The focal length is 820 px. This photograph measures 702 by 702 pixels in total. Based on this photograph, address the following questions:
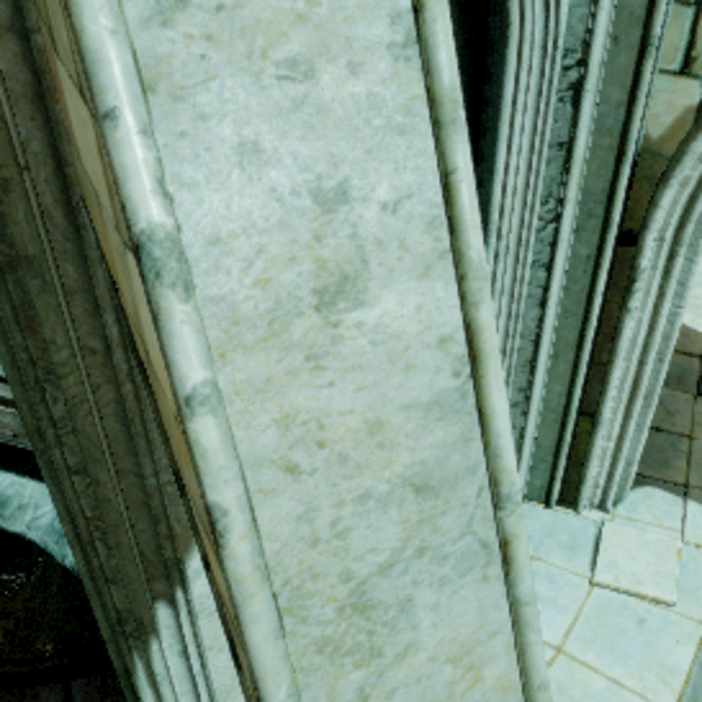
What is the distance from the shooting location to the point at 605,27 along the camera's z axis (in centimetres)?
538

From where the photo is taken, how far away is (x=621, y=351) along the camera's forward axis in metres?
6.73

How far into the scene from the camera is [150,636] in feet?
17.3

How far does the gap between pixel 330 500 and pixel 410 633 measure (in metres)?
0.46

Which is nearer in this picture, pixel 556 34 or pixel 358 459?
pixel 358 459

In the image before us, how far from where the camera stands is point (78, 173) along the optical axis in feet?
10.7

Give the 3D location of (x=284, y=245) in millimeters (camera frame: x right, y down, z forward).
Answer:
(-137, -227, 1899)

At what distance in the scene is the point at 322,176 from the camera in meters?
1.91

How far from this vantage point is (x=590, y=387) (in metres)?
7.21

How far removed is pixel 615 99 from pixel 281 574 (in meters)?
4.74

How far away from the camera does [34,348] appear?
4.01 metres

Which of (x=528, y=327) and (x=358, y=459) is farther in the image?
(x=528, y=327)

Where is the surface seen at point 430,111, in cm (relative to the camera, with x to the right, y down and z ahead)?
(20, -55, 198)

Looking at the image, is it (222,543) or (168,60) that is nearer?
(168,60)

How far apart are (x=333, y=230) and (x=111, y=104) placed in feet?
1.67

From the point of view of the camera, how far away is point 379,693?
2.13 metres

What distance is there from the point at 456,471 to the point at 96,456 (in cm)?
268

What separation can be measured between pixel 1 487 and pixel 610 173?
8.68 m

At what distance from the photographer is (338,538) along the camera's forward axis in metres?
2.03

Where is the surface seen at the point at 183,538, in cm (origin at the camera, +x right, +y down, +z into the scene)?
(-88, 103, 454)

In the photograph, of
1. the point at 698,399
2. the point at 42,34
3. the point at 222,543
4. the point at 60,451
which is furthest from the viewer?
the point at 698,399

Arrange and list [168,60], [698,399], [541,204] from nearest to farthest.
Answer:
[168,60] < [541,204] < [698,399]

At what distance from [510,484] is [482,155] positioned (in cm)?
450
